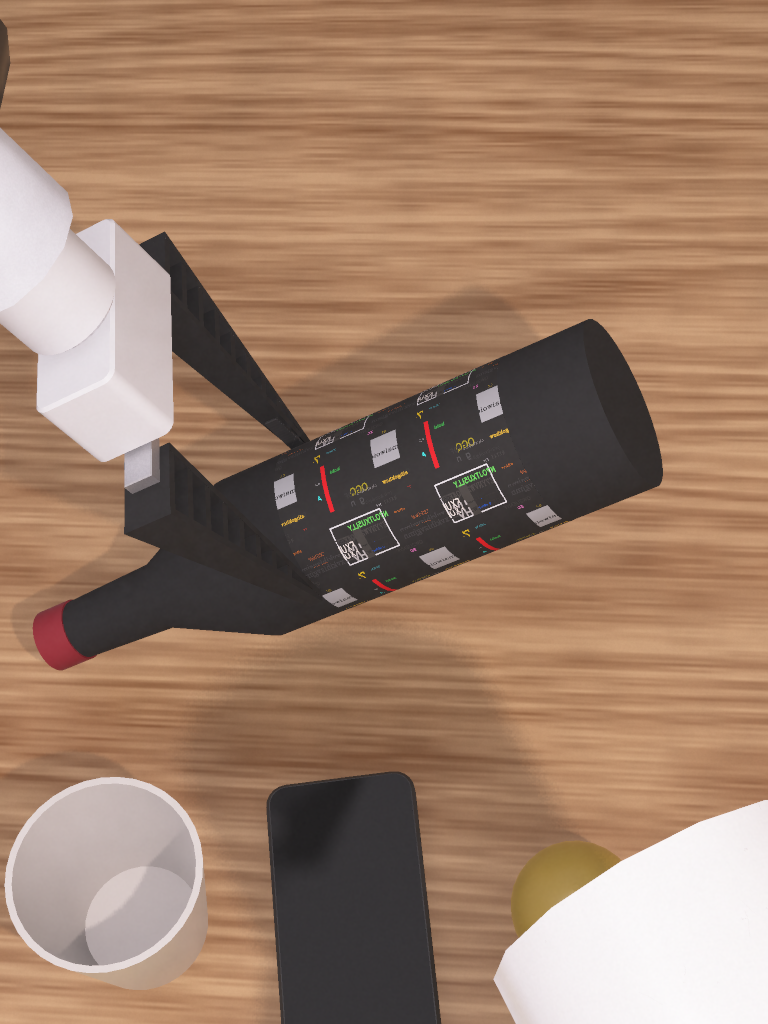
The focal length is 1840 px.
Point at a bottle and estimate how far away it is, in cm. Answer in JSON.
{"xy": [400, 496], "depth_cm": 77.2}
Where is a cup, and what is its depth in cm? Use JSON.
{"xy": [110, 883], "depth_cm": 85.3}
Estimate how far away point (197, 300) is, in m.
0.782
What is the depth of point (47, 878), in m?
0.810
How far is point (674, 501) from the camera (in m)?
0.922
